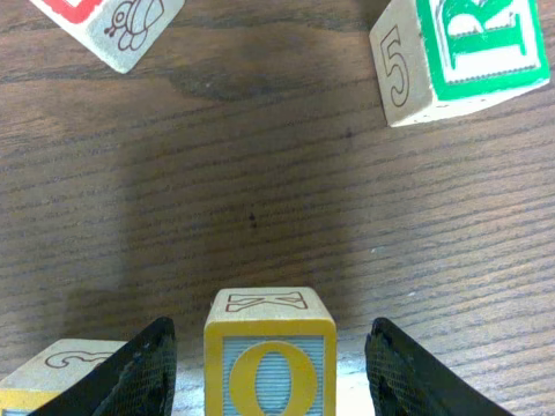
* **depth of the blue-faced cube at (269, 328):** 8.4 centimeters
* **vertical error from the gripper's centerline to the blue-faced cube at (269, 328), wrist view:** 1.1 centimeters up
